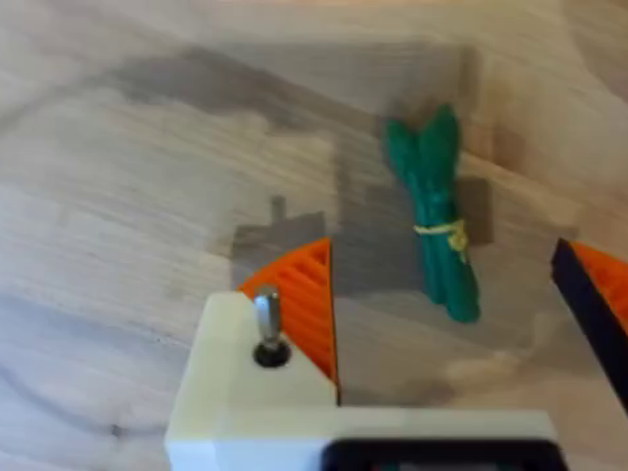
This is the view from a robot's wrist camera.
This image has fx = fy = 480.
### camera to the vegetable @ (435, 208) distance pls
~21.8 cm

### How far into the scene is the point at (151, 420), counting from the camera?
~25.3 cm

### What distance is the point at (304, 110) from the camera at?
~22.5 cm

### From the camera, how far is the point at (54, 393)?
~24.6 cm

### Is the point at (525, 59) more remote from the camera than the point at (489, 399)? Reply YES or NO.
NO

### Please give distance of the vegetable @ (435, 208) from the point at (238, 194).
~9.3 cm

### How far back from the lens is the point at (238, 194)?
~23.1 cm

